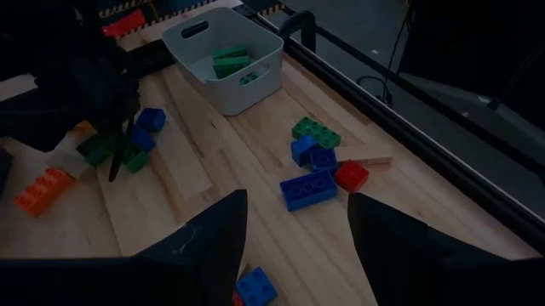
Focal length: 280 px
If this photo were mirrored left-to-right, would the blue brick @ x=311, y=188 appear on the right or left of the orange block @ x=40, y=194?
left
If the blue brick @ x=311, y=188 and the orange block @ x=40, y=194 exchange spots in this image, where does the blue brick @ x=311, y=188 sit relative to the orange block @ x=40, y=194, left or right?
left
